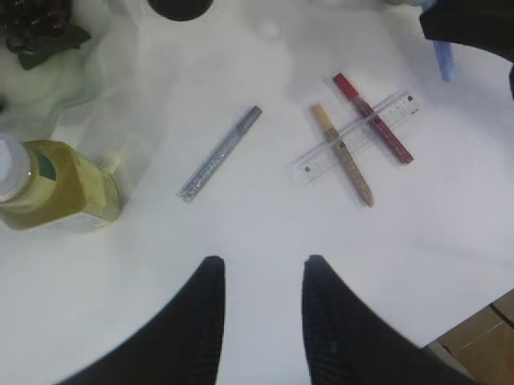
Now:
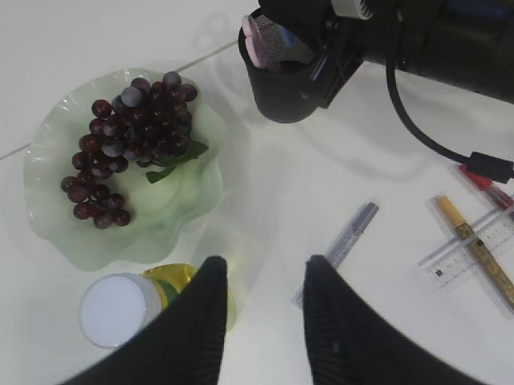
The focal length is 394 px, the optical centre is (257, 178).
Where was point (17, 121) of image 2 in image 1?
out of view
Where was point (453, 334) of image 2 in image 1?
[313, 220]
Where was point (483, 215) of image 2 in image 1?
[348, 122]
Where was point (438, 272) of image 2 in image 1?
[306, 168]
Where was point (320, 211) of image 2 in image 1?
[208, 112]
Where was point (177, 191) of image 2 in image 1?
[57, 82]
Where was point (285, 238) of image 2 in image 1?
[173, 136]
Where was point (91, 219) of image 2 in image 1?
out of view
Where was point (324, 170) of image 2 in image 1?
[214, 73]
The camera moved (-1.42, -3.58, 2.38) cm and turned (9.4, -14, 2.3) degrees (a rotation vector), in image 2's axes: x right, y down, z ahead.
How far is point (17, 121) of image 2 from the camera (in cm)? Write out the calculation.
In image 1: out of view, so can't triangulate
Depth: about 50.9 cm
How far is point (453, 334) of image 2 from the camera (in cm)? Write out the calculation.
In image 1: (313, 220)
Lens distortion: small
Corrected for the turn = (313, 220) rotated by (-9.4, 14, -2.3) degrees = (424, 288)
Parallax in y = 288 - 334 = -46 px
Pixels from centre = 288 - 178 = 110 px
Depth = (focal length * move down - pixels from centre * move ahead) / parallax = (394 * (-3.58) - 110 * 2.38) / (-46) = (-1410.52 - 261.8) / (-46) = -1672.32 / (-46) = 36.4 cm
